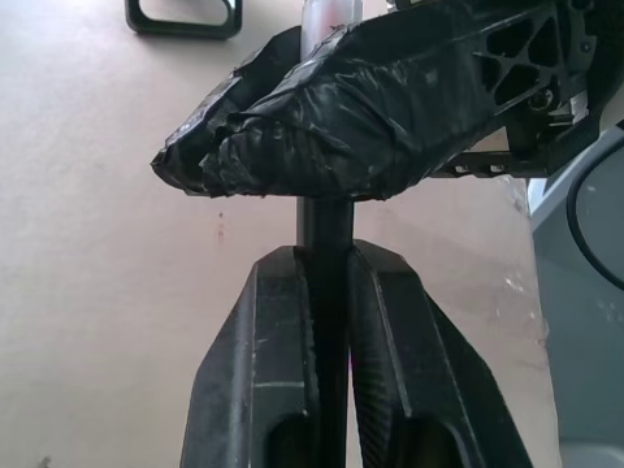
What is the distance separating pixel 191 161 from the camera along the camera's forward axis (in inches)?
3.40

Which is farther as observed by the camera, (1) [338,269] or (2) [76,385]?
(2) [76,385]

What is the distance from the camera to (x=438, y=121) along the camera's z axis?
3.23 inches

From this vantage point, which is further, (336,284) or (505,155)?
(505,155)

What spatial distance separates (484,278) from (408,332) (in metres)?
0.209

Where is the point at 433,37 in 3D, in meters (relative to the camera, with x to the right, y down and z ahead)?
(0.019, -0.032, 0.084)

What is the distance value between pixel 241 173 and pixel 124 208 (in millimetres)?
158

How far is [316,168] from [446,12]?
0.124 feet

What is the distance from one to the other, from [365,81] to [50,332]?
0.478 feet

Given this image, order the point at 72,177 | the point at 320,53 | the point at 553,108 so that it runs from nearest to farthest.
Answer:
the point at 320,53, the point at 553,108, the point at 72,177

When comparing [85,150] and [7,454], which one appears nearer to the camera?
[7,454]

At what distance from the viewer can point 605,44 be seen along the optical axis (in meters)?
0.108

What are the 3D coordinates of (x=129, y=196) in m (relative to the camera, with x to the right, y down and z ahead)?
(-0.081, -0.016, 0.223)

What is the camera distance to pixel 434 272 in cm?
25.6

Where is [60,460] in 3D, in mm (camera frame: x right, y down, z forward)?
(-74, 67, 145)

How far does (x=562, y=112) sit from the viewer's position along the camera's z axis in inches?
4.54

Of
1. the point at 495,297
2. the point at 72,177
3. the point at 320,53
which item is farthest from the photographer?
the point at 495,297

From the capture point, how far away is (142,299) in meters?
0.191

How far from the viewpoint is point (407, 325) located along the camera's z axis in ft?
0.226

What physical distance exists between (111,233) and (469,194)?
204 millimetres

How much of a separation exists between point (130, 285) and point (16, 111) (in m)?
0.115

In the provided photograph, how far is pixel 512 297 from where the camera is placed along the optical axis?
0.855 ft

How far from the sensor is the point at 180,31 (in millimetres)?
316
